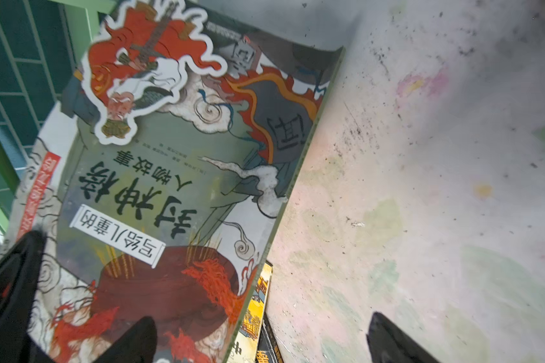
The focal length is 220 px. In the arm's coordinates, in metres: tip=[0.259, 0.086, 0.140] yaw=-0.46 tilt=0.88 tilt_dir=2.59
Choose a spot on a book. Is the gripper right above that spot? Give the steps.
Book: pixel (168, 151)
Going straight down, the gripper lands at: (388, 224)
Error right in the picture ≈ -0.096 m
Error up in the picture ≈ 0.055 m
Picture right, in the arm's axes = (cos(yaw), sin(yaw)) = (cos(-0.46), sin(-0.46)) = (0.896, -0.444)
Picture up, in the arm's axes = (-sin(yaw), cos(yaw)) = (0.444, 0.896)
Move = error right × picture right + error up × picture up = -0.096 × (0.896, -0.444) + 0.055 × (0.444, 0.896) = (-0.062, 0.092) m
Target = tip + move = (0.259, 0.086) + (-0.062, 0.092) = (0.197, 0.178) m
Distance to move = √((-0.062)² + 0.092²) = 0.111 m
Lined up (within 0.02 m)? 0.111 ≥ 0.02, so no
